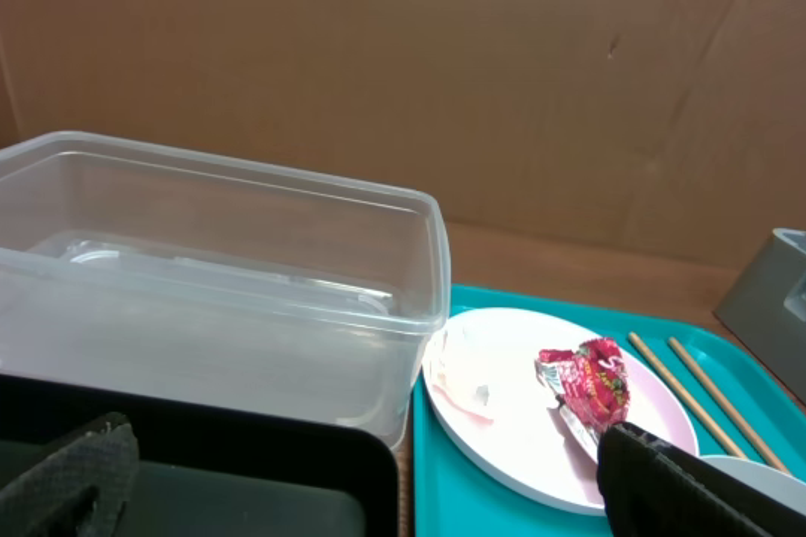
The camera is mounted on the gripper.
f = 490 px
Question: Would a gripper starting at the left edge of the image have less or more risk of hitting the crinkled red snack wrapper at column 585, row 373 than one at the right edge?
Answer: less

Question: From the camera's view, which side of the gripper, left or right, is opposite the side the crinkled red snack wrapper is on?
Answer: left

